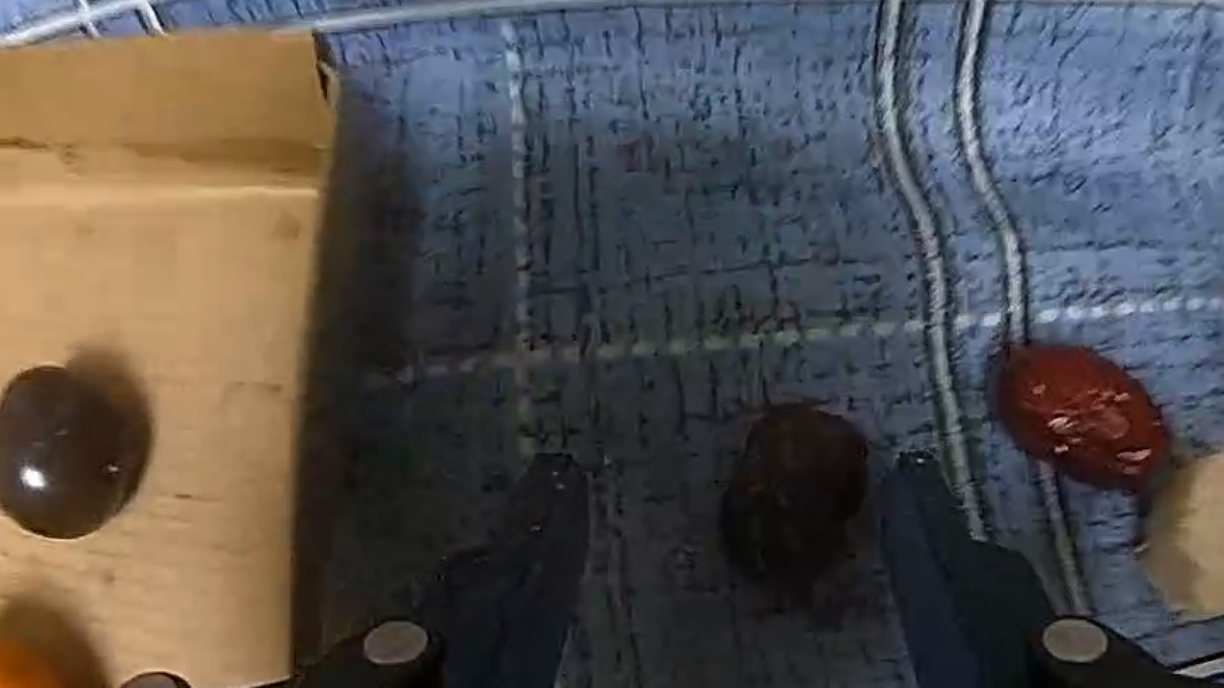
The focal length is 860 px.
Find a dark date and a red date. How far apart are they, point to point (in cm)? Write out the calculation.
Dark date: pixel (792, 492), depth ~ 11.9 cm
Red date: pixel (1080, 413), depth ~ 12.6 cm
Difference across the image ~ 4.7 cm
Depth difference = 12.6 - 11.9 = 0.7 cm
Straight-line distance = sqrt(difference across the image**2 + depth difference**2) = sqrt(4.7**2 + 0.7**2) = 4.8 cm
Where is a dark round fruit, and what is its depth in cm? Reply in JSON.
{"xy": [65, 450], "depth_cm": 9.8}
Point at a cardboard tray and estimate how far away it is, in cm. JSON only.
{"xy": [23, 271], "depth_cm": 12.4}
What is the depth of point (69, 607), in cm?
10.2
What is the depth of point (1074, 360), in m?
0.130
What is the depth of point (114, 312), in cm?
12.4
